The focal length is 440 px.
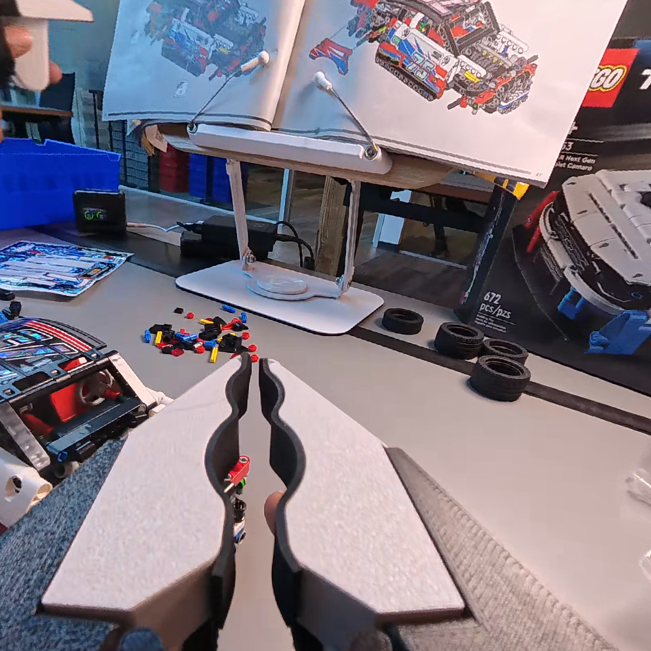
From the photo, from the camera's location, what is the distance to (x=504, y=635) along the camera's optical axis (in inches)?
2.30

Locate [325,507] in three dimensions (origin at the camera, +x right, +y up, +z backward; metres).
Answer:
(0.000, -0.034, -0.076)

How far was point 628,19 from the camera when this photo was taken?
0.496 meters

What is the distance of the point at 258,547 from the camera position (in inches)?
7.89

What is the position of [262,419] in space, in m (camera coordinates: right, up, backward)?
(-0.047, -0.069, -0.303)

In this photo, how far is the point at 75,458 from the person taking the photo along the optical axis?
17.3cm

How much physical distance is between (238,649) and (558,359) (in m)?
0.435

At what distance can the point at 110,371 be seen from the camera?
0.218 metres

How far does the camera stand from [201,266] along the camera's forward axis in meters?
0.612

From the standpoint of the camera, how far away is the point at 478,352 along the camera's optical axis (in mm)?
466

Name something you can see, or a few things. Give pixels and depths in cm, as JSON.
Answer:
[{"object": "grey counter", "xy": [443, 450], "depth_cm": 30.8}]

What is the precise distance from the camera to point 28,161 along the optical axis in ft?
2.065

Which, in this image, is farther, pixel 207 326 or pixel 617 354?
pixel 617 354

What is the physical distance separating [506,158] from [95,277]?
42.8 centimetres

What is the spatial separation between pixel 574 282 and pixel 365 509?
1.494 ft

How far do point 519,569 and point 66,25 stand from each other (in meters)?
6.451
